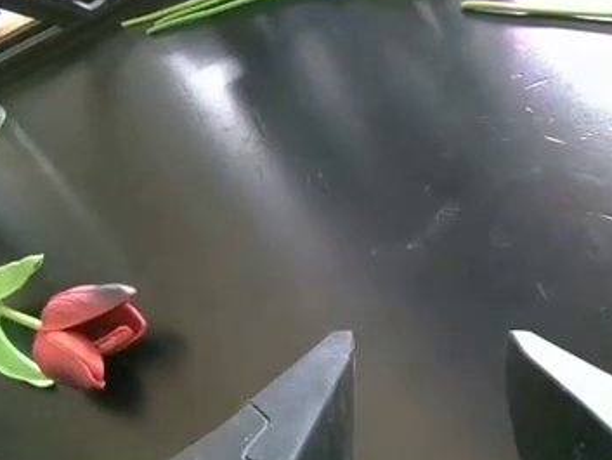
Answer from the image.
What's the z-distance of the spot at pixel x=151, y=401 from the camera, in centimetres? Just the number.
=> 25.4
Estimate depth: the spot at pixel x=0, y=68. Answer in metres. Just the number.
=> 0.588
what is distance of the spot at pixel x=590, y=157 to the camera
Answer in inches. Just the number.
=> 9.8
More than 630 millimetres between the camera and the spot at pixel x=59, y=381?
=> nope
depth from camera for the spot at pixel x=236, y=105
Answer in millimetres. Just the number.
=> 403
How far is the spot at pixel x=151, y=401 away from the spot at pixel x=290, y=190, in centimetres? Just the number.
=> 13.0
